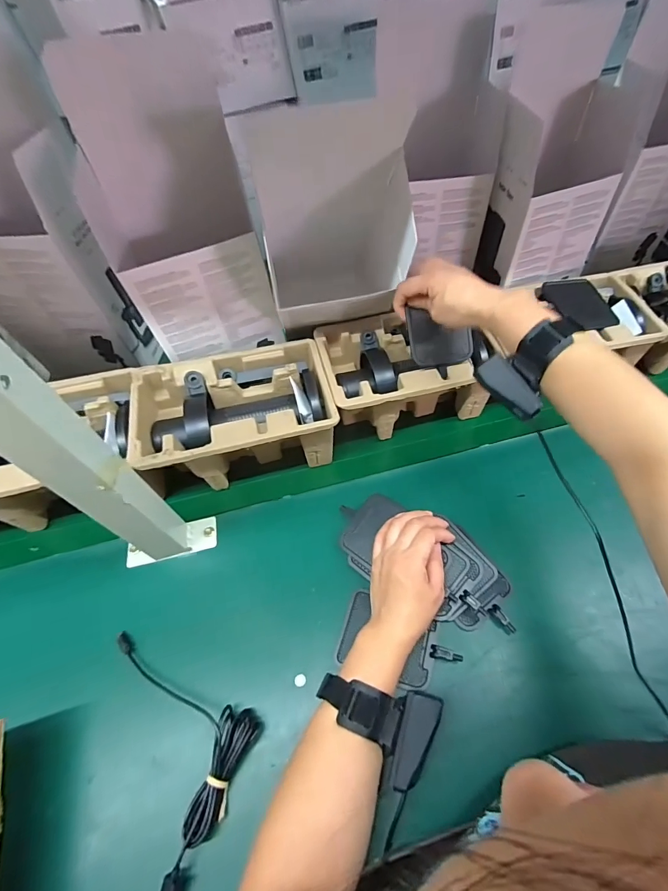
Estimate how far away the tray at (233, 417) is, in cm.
50.1
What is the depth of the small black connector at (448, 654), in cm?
39.7
